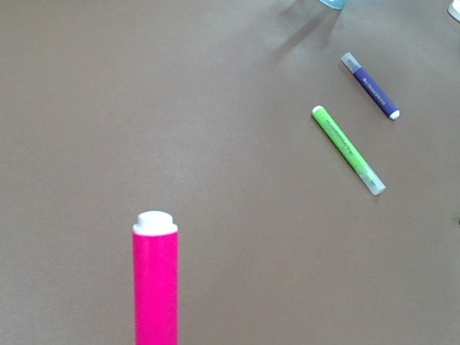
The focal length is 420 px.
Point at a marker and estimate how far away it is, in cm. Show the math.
Pixel: (155, 315)
Edges: (135, 343), (178, 343)
Apparent size = 178 − 135 = 43 px
Actual size ≈ 1.4 cm
Depth = focal length × actual size ÷ apparent size = 420 × 1.4 ÷ 43 = 13.7 cm
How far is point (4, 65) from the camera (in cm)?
34.8
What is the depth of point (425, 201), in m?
0.47
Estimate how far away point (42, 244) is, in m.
0.27
